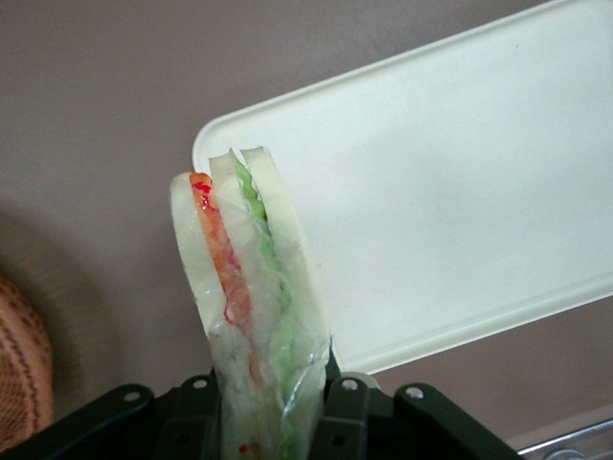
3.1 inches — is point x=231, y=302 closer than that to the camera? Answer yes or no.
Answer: No.
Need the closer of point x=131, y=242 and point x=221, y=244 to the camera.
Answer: Point x=221, y=244.
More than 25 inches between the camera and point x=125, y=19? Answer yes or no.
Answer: No.
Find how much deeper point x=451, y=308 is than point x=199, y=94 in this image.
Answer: 2.1 inches.
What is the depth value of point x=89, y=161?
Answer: 12.2 inches.
